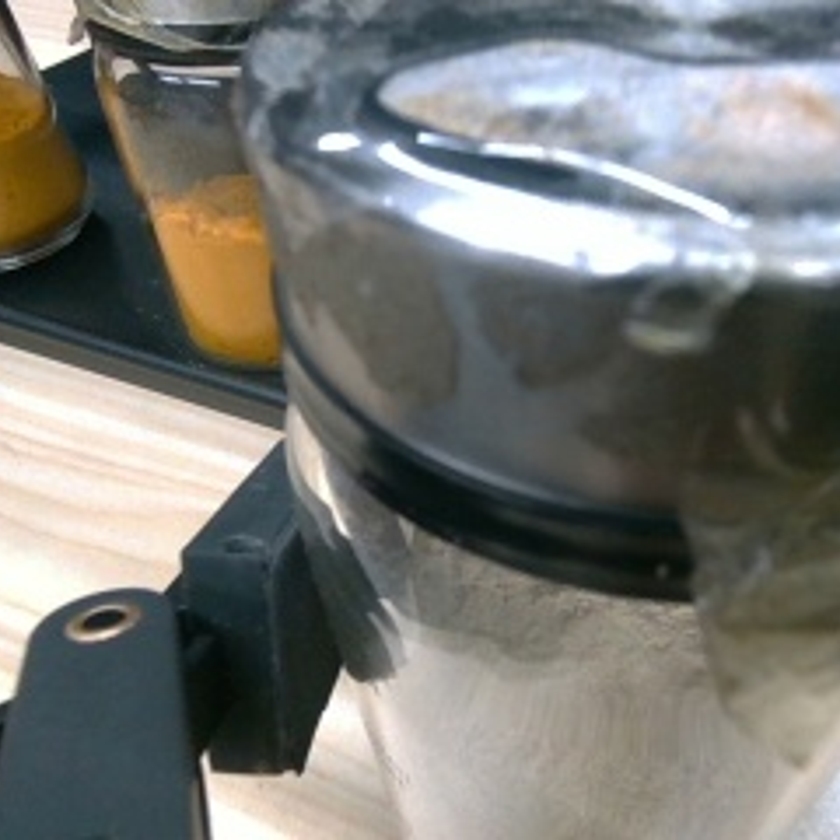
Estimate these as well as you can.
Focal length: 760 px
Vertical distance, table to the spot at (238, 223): 5.6 centimetres
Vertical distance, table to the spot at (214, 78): 9.1 centimetres
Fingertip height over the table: 7.3 centimetres
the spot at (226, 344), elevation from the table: 1.9 centimetres
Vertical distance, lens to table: 15.7 centimetres
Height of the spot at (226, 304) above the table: 3.3 centimetres
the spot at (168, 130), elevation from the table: 7.9 centimetres
